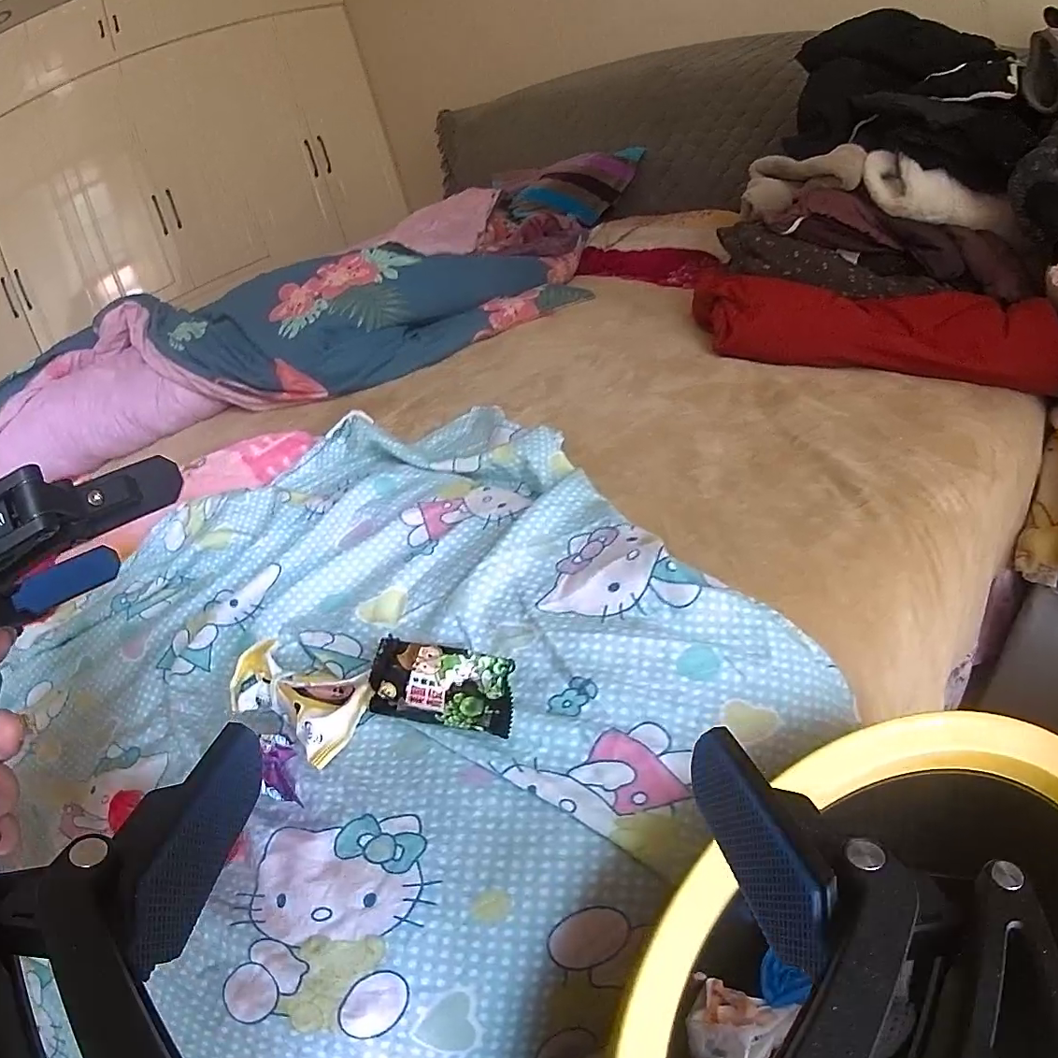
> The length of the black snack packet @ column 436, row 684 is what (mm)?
77
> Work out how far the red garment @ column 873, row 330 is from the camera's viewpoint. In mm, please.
507
